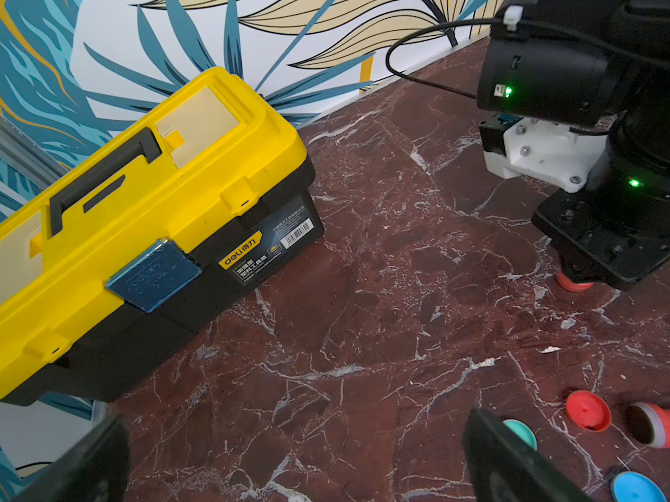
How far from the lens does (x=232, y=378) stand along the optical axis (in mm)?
378

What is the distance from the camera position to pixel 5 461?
337 millimetres

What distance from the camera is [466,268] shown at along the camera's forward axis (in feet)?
1.22

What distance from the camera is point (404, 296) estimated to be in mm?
374

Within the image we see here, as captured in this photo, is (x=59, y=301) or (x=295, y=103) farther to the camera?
(x=295, y=103)

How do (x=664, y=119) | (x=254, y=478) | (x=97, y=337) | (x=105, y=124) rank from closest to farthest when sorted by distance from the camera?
(x=664, y=119), (x=97, y=337), (x=254, y=478), (x=105, y=124)

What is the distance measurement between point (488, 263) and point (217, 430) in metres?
0.32

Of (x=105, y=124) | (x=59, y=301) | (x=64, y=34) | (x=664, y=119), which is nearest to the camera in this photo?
(x=664, y=119)

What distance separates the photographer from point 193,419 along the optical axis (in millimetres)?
367

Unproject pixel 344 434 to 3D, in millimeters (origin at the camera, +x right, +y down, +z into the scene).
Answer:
(6, 157, 327)

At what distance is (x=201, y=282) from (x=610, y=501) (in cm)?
36.6

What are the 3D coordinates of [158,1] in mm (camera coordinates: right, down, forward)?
(-223, -297, 397)

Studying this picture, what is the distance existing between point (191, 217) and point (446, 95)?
39.7 cm

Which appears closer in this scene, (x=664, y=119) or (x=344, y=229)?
(x=664, y=119)

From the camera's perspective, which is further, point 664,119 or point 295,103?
point 295,103

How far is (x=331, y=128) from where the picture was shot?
53.1 centimetres

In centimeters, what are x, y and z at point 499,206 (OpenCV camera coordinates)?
(17.8, -4.7, 39.6)

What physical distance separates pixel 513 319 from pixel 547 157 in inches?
5.60

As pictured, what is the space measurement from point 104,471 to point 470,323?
1.060 feet

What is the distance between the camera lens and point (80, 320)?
280 millimetres

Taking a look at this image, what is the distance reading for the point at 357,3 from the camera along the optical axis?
0.48m

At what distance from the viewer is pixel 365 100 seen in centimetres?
54.1

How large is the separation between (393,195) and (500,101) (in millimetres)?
243
